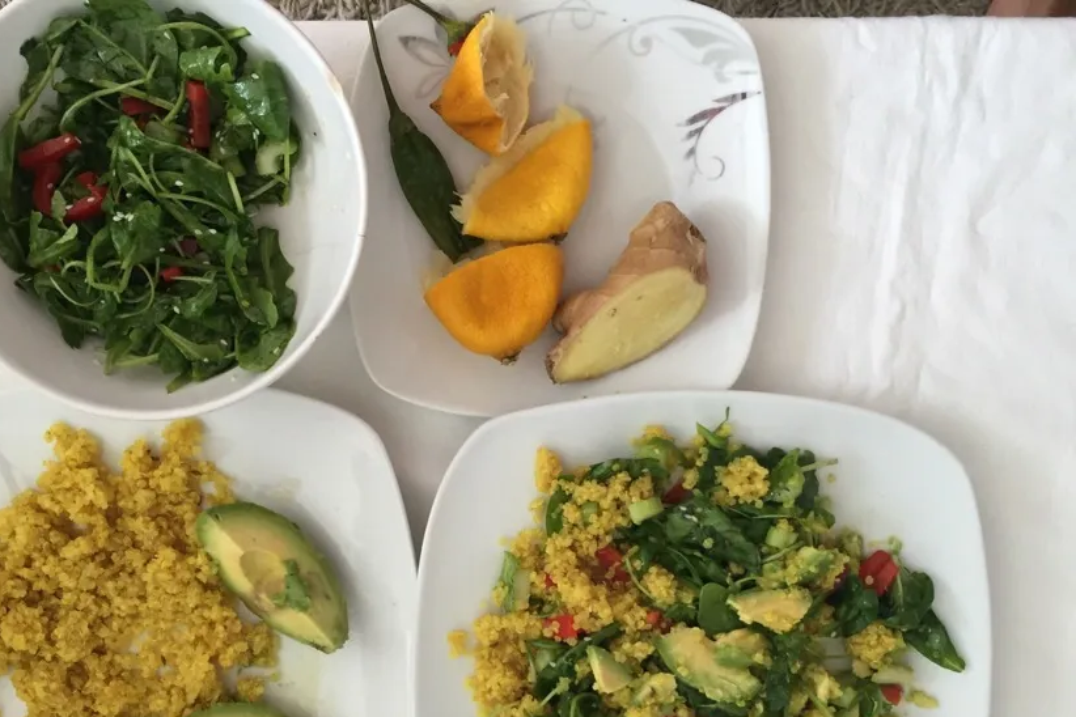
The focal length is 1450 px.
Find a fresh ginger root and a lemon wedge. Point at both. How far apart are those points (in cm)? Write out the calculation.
Fresh ginger root: at (634, 300), depth: about 61.4 cm
Lemon wedge: at (488, 87), depth: about 61.6 cm
Difference across the image: about 11.0 cm
Depth difference = 61.6 - 61.4 = 0.2 cm
Straight-line distance = sqrt(difference across the image^2 + depth difference^2) = sqrt(11.0^2 + 0.2^2) = 11.0 cm
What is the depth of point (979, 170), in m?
0.652
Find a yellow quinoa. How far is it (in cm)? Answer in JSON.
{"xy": [96, 657], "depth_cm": 64.3}
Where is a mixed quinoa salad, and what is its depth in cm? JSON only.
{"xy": [685, 677], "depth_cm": 62.3}
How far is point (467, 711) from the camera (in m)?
0.646
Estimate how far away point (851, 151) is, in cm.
65.5
